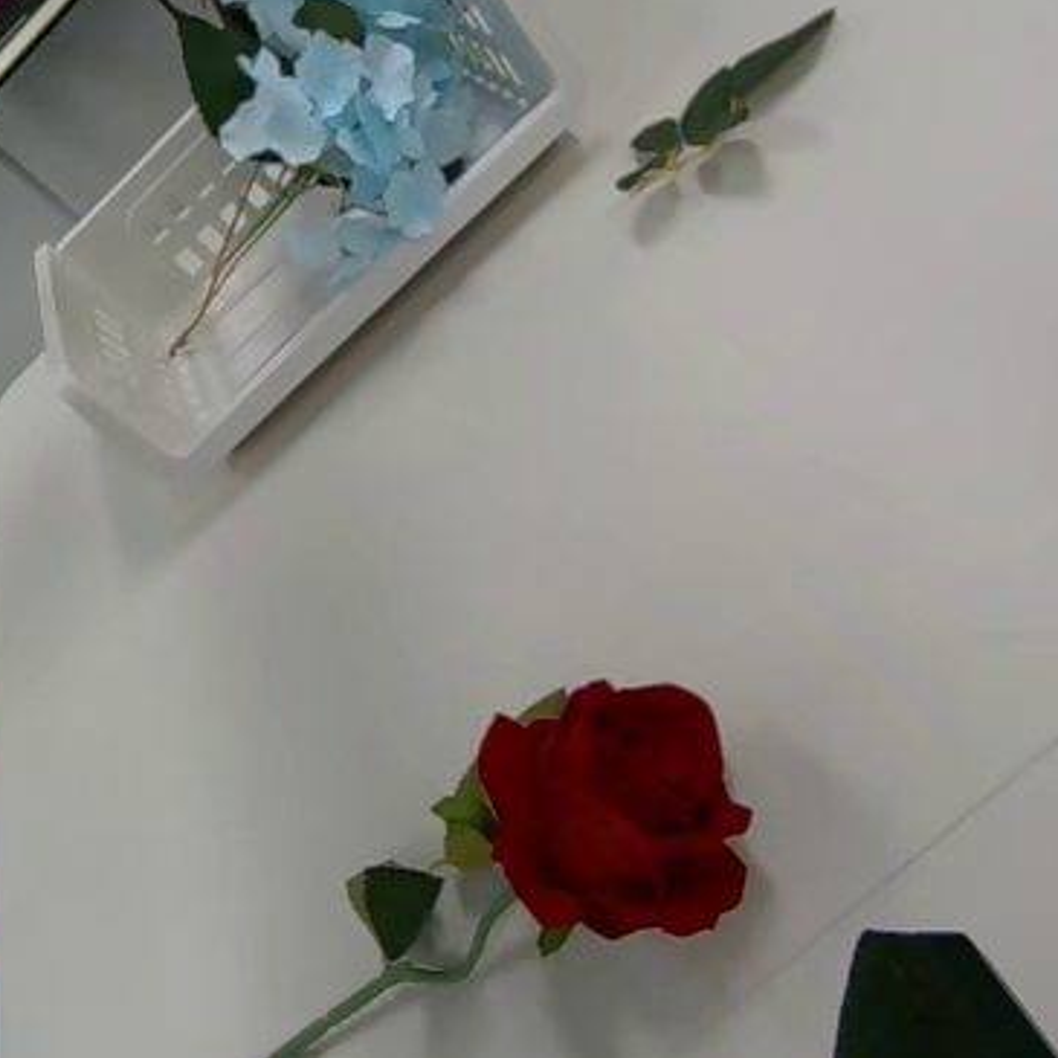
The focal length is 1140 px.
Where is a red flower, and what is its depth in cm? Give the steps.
Pixel: (613, 813)
Opposite edges: (593, 684), (640, 928)
Size in pixels = √((640 − 593)² + (928 − 684)²) = 248 px
Actual size ≈ 7.2 cm
Depth = focal length × actual size ÷ size in pixels = 1140 × 7.2 ÷ 248 = 33.1 cm
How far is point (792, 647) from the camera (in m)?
0.398
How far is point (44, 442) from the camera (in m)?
0.974
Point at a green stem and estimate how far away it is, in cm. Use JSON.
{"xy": [300, 1050], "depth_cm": 43.1}
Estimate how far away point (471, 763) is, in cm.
42.2
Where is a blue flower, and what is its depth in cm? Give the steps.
Pixel: (279, 117)
Opposite edges: (245, 102), (325, 128)
Size in pixels = √((325 − 245)² + (128 − 102)²) = 84 px
Actual size ≈ 4.9 cm
Depth = focal length × actual size ÷ size in pixels = 1140 × 4.9 ÷ 84 = 66.5 cm
